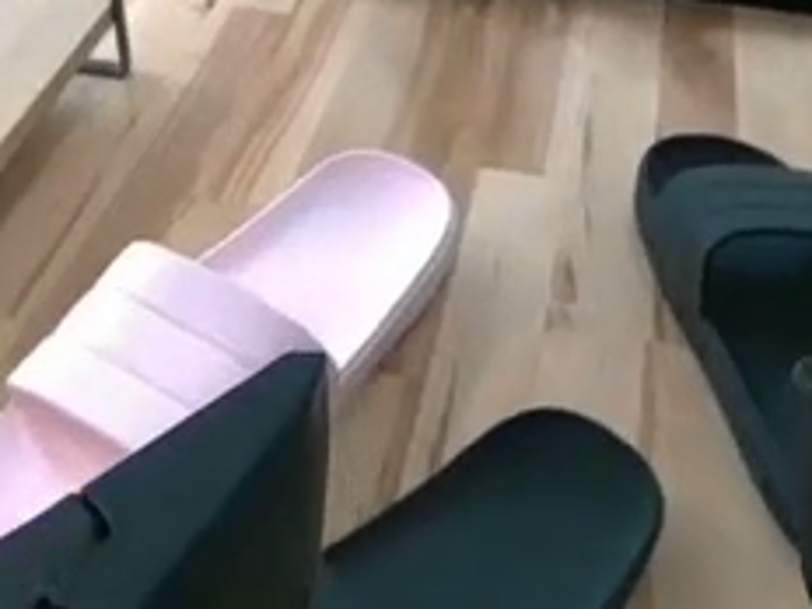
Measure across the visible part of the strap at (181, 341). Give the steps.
True span ≈ 7.1 cm
Endpoints: (95, 434), (236, 283)
Span in pixels = √((236 - 95)² + (434 - 283)²) = 207 px
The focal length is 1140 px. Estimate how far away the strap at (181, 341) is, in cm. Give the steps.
Depth = focal length × true span / span in pixels = 1140 × 7.1 / 207 = 39.1 cm
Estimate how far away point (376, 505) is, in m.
0.43
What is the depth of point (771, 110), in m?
0.65
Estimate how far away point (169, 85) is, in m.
0.62
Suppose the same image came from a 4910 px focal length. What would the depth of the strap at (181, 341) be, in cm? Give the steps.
Depth = focal length × true span / span in pixels = 4910 × 7.1 / 207 = 168.4 cm
